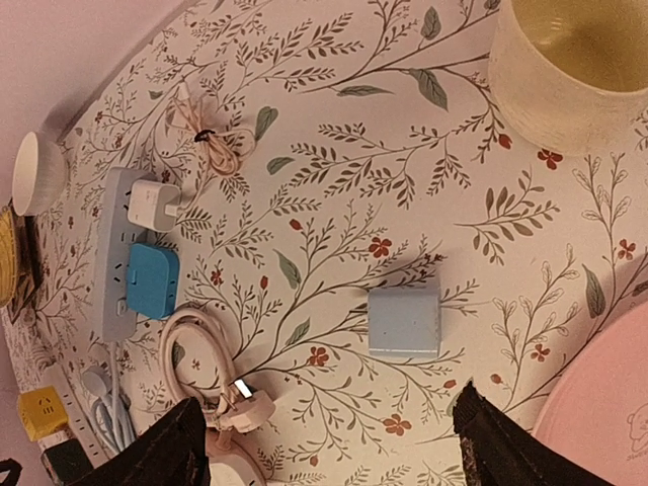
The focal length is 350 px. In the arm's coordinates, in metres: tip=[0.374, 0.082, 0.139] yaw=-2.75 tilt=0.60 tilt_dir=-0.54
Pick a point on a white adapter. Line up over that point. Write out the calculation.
White adapter: pixel (154, 199)
Going straight down, the gripper lands at: (399, 336)
Error right in the image ≈ -0.200 m
Error up in the image ≈ 0.097 m
Image right, in the arm's axes = (cos(yaw), sin(yaw)) = (cos(-2.75), sin(-2.75)) = (-0.924, -0.382)
Image up, in the arm's axes = (-sin(yaw), cos(yaw)) = (0.382, -0.924)
Move = error right × image right + error up × image up = -0.200 × (-0.924, -0.382) + 0.097 × (0.382, -0.924) = (0.222, -0.013) m
New position = tip + move = (0.374, 0.082) + (0.222, -0.013) = (0.596, 0.069) m
Length of the move = √(0.222² + (-0.013)²) = 0.222 m
Lined up already (within 0.02 m)? 0.222 ≥ 0.02, so no
